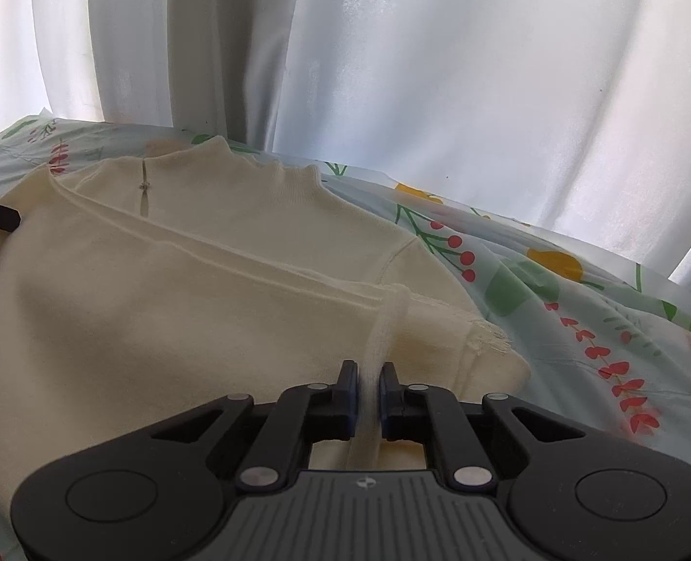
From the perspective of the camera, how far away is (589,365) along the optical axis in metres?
0.197

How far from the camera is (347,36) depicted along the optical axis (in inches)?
11.85

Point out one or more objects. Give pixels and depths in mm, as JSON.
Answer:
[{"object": "collar", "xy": [245, 160], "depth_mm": 328}, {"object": "white curtains", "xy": [457, 77], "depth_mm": 300}, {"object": "frayed cuff", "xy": [487, 335], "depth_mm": 188}]

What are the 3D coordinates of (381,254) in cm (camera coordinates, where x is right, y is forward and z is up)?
(2.5, 25.4, 1.8)

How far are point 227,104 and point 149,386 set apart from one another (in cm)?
36.6

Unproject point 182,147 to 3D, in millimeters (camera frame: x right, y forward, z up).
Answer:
(-187, 364, 151)

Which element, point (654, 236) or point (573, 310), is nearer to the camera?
point (573, 310)

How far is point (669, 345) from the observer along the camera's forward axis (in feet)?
0.670

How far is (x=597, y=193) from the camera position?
308 millimetres

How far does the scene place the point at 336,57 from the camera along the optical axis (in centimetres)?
32.1

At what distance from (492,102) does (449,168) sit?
0.092 m

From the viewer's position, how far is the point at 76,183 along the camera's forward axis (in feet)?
0.912

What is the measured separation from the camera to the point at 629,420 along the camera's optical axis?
0.169m

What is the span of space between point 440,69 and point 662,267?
13.29 inches

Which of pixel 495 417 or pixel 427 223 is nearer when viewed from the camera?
pixel 495 417

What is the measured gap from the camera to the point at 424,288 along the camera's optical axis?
0.233 metres

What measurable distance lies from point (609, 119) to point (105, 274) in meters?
0.427

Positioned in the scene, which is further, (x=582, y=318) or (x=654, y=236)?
(x=654, y=236)
